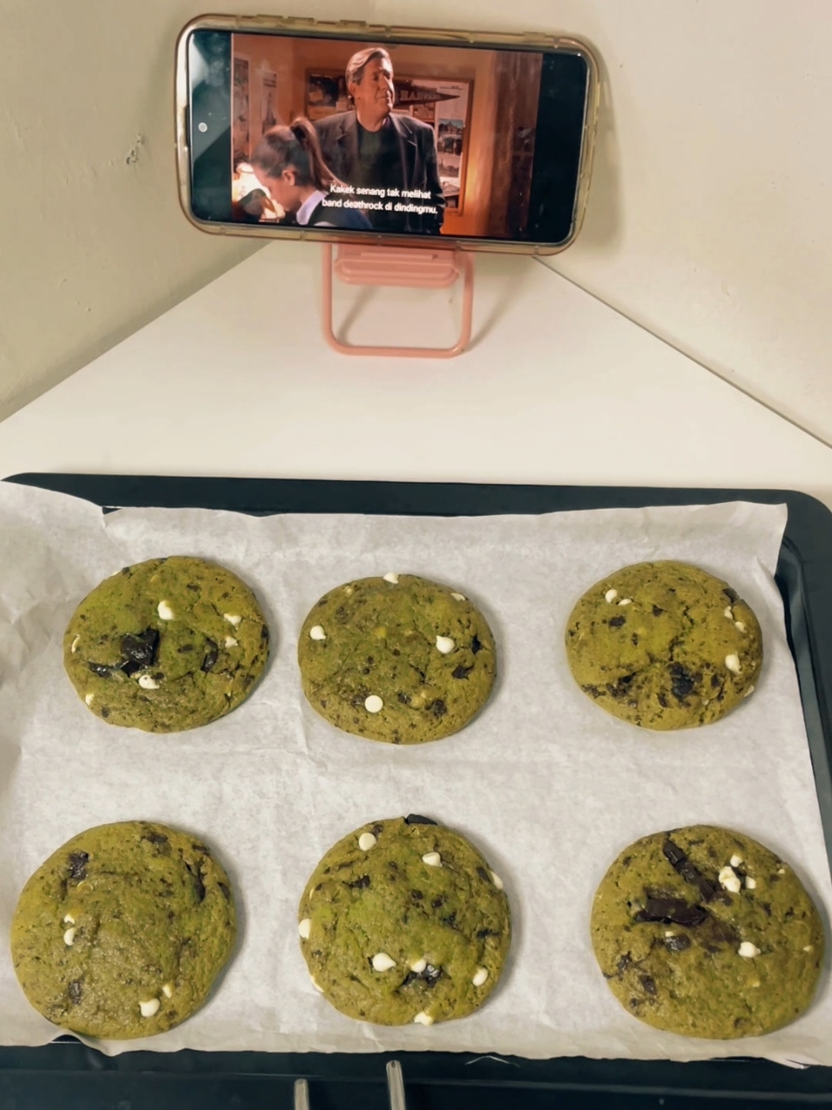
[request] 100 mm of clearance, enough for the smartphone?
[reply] Yep.
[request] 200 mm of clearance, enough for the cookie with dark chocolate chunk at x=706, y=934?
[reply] Yep.
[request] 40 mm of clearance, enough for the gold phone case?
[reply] Nope.
